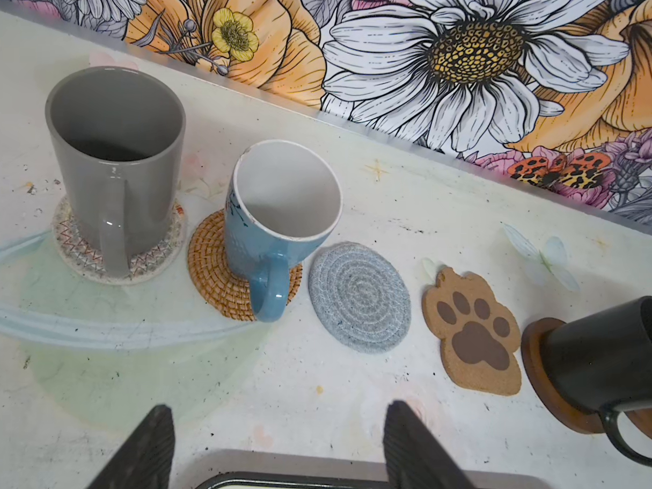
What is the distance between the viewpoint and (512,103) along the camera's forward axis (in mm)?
510

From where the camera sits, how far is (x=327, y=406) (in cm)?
30.9

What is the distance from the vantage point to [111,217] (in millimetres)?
194

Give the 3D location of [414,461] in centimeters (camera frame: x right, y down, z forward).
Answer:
(1.9, 4.5, 8.7)

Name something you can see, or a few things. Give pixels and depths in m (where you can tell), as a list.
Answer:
- grey cup (113, 160)
- patterned coaster (164, 248): 0.299 m
- light blue cup (269, 221)
- black cup (625, 350): 0.355 m
- rattan coaster (215, 272): 0.314 m
- grey woven coaster (360, 297): 0.365 m

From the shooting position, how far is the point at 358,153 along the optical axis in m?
0.475

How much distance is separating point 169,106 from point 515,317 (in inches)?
16.67

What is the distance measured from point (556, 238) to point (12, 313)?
2.101 feet

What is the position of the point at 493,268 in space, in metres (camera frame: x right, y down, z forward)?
(0.202, 0.025, 0.477)

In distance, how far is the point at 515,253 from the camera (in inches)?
20.00

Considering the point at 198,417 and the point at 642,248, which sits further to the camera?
the point at 642,248

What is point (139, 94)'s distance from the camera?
0.769ft

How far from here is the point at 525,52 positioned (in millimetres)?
450

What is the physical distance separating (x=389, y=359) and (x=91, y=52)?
442mm

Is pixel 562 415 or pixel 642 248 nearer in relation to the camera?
pixel 562 415

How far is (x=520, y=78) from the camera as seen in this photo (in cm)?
47.7

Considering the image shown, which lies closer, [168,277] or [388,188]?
[168,277]

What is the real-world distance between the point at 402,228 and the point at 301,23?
256 mm
